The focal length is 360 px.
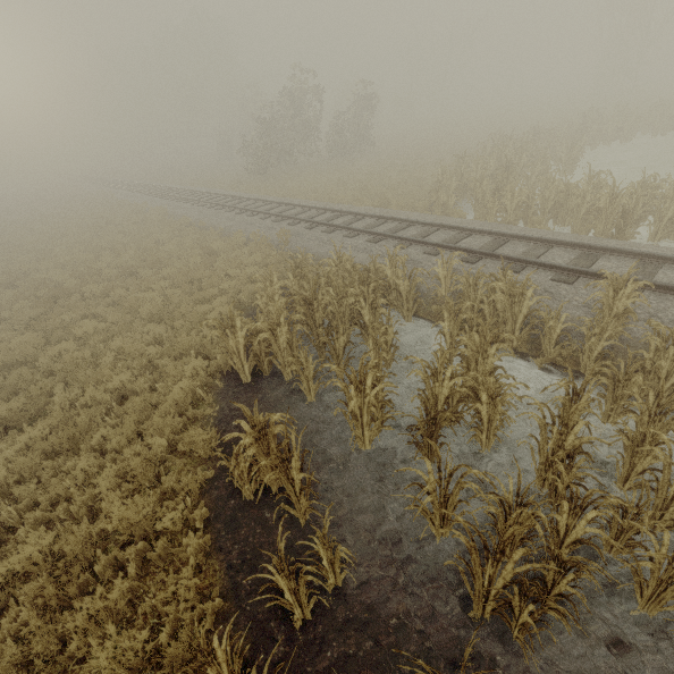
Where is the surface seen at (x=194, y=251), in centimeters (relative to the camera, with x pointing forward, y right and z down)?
(1564, -623, -376)

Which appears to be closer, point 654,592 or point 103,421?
point 654,592

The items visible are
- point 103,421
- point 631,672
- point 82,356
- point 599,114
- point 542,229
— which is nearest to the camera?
point 631,672

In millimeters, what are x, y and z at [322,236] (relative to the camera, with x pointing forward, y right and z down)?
(14149, -567, -3952)

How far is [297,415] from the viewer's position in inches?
286

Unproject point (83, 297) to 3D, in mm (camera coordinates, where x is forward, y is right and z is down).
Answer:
(13655, -9737, -1515)

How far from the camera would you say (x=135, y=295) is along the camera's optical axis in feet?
41.3

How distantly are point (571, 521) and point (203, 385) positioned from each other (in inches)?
284

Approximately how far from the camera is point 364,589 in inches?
182

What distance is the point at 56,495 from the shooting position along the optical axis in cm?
592

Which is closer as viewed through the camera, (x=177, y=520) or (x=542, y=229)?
(x=177, y=520)

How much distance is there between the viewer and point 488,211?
1347 cm

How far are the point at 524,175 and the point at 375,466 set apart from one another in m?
15.6

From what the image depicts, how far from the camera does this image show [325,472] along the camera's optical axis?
611 centimetres

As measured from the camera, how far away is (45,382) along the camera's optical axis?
869 cm

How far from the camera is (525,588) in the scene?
3.52 meters

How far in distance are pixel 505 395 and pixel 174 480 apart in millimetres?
5457

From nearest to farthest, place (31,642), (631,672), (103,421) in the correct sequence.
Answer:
(631,672)
(31,642)
(103,421)

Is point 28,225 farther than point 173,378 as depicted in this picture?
Yes
